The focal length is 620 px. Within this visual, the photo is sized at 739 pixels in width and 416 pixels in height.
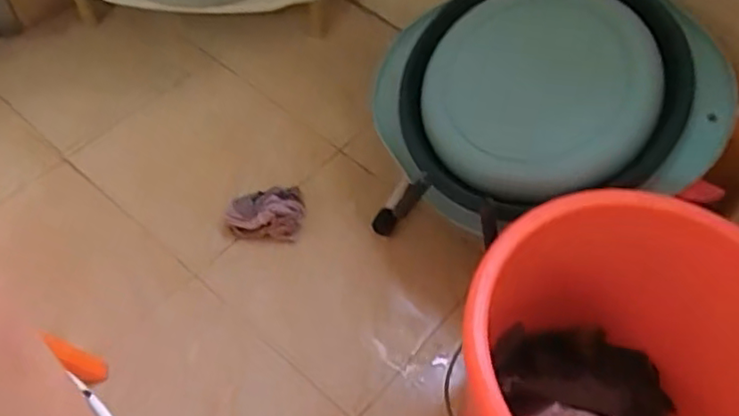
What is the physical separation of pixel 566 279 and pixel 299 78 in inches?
22.85

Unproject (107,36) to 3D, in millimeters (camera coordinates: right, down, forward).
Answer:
(-462, -302, 1091)

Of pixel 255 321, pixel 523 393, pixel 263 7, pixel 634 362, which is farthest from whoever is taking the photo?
pixel 263 7

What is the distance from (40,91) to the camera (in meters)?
1.078

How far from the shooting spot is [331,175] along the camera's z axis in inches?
38.58

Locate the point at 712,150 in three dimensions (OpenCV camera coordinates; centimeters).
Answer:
(38.9, -6.6, 70.2)

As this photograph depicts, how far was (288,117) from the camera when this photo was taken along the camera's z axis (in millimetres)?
1032

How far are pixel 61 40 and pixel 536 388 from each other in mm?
986

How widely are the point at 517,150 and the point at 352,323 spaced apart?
0.321 meters

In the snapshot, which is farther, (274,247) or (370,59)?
(370,59)

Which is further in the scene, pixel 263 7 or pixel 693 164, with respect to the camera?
pixel 263 7

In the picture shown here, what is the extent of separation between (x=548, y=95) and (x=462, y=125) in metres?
0.109

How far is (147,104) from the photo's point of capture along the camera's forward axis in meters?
1.052

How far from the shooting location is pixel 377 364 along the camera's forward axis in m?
0.808

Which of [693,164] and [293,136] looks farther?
[293,136]

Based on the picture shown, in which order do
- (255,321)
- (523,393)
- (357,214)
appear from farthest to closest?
(357,214) > (255,321) > (523,393)

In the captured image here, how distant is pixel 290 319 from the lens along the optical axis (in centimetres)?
84.0

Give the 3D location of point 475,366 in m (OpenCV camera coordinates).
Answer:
(0.086, 0.129, 0.502)

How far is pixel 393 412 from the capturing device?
768 millimetres

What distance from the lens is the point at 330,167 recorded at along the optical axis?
0.988m

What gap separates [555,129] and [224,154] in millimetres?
537

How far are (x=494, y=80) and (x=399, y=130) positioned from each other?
130 millimetres

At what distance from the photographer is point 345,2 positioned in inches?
46.60
